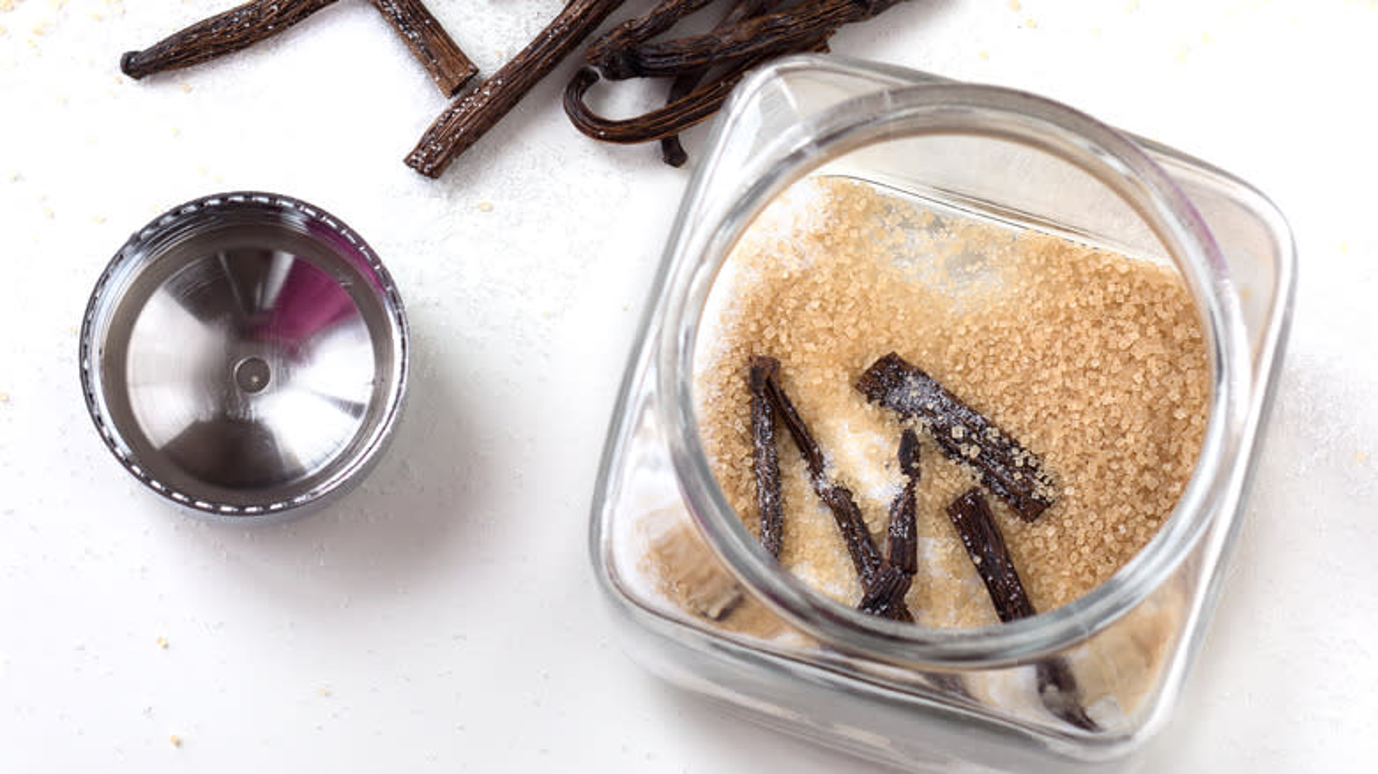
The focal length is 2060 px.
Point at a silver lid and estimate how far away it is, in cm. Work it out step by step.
Position in the image: (244, 356)
Endpoints: (82, 338), (407, 370)
Size in the image = √((407 − 82)² + (370 − 338)²) = 327 px
True size ≈ 6.6 cm
Distance = focal length × true size / size in the image = 2060 × 6.6 / 327 = 41.6 cm
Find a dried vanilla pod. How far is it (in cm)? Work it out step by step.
Position in the image: (1013, 599)
Endpoints: (960, 497), (1089, 730)
Size in the image = √((1089 − 960)² + (730 − 497)²) = 266 px
True size ≈ 4.7 cm
Distance = focal length × true size / size in the image = 2060 × 4.7 / 266 = 36.4 cm
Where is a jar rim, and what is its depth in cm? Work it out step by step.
Position in the image: (1044, 138)
Endpoints: (885, 91), (1044, 652)
Size in the image = √((1044 − 885)² + (652 − 91)²) = 583 px
True size ≈ 9.4 cm
Distance = focal length × true size / size in the image = 2060 × 9.4 / 583 = 33.2 cm
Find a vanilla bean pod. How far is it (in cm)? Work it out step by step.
Position in the image: (659, 115)
Endpoints: (571, 122), (825, 48)
Size in the image = √((825 − 571)² + (122 − 48)²) = 265 px
True size ≈ 5.3 cm
Distance = focal length × true size / size in the image = 2060 × 5.3 / 265 = 41.2 cm
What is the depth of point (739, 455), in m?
0.368
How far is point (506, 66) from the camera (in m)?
0.420
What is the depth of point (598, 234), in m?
0.421
